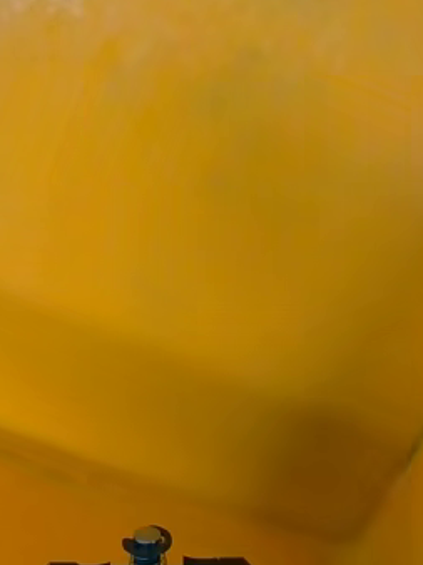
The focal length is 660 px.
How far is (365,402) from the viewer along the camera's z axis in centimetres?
24.7

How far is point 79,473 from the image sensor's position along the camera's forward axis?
0.792 feet

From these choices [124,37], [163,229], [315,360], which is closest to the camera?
[124,37]

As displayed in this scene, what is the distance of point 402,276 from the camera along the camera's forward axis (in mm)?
229

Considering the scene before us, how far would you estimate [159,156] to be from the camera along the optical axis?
206mm

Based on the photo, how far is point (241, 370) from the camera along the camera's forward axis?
0.778 feet

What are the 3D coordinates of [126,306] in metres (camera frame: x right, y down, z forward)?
(-0.029, 0.008, 0.224)

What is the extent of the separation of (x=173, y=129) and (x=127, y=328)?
2.75 inches

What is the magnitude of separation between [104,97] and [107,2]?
0.027m

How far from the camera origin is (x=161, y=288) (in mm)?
223

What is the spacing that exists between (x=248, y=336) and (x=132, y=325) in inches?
1.59

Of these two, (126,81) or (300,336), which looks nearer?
(126,81)

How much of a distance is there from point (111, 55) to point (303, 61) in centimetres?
5.8

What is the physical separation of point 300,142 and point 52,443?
0.456ft

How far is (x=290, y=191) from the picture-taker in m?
0.215

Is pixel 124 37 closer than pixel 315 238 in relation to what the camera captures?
Yes

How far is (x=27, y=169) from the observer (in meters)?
0.204

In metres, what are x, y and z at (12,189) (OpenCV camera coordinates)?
(-0.064, -0.030, 0.205)

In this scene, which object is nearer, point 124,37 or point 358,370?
point 124,37

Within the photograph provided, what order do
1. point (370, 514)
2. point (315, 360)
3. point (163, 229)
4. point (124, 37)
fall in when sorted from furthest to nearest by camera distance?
1. point (370, 514)
2. point (315, 360)
3. point (163, 229)
4. point (124, 37)

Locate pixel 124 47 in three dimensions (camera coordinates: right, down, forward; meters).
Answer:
(-0.026, -0.070, 0.193)

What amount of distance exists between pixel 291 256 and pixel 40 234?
0.274 feet

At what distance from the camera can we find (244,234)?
0.218 meters
